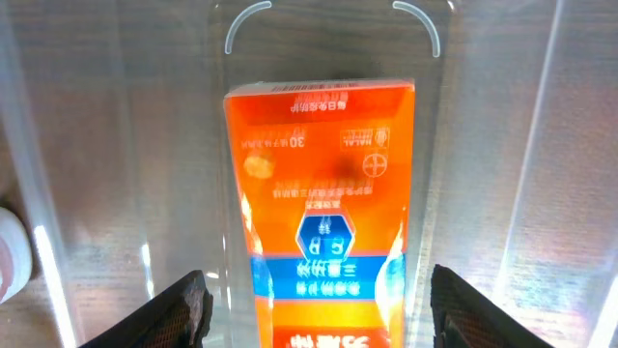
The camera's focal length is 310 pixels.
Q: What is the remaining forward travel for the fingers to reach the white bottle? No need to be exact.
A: Roughly 8 cm ahead of the tips.
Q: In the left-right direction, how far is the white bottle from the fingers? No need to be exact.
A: It comes to 18 cm left.
